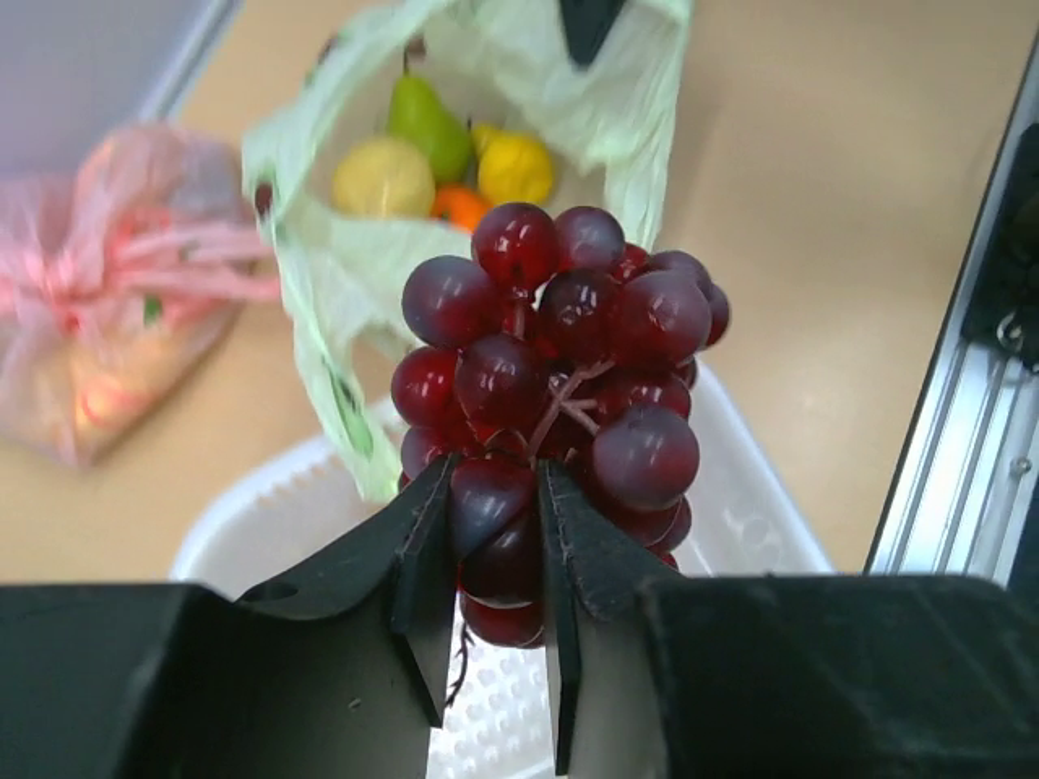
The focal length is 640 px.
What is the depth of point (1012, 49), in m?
0.543
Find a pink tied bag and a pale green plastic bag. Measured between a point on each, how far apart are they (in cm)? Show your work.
Pink tied bag: pixel (114, 309), depth: about 46.5 cm
Pale green plastic bag: pixel (333, 276), depth: about 36.8 cm
Offset in the image plane: about 19.2 cm
Depth offset = 46.5 - 36.8 = 9.7 cm
Distance = sqrt(offset in the image plane^2 + depth offset^2) = sqrt(19.2^2 + 9.7^2) = 21.5 cm
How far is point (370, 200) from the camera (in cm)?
43.4
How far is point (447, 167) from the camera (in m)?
0.506
